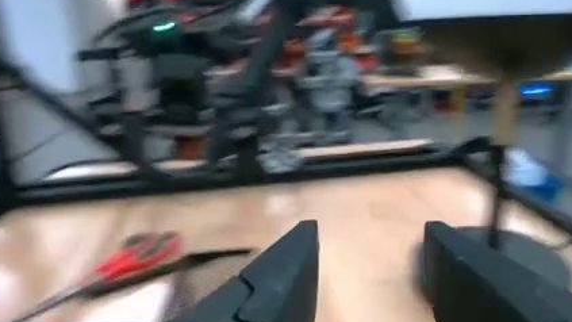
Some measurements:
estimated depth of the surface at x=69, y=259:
53 centimeters
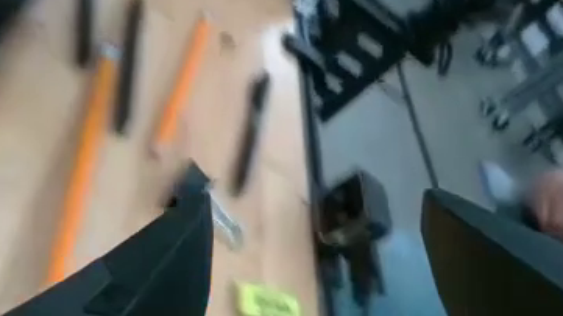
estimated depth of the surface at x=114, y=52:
33 centimeters
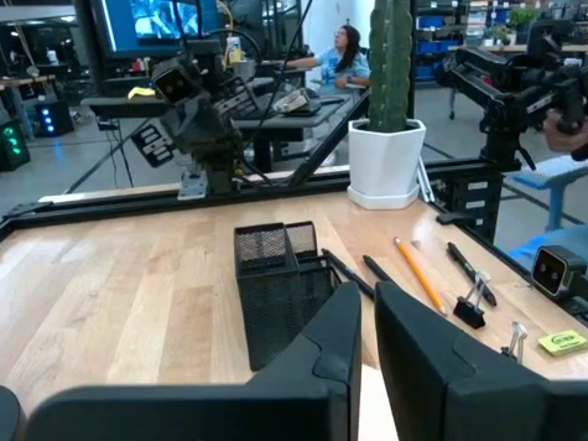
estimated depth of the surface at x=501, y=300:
43 centimeters
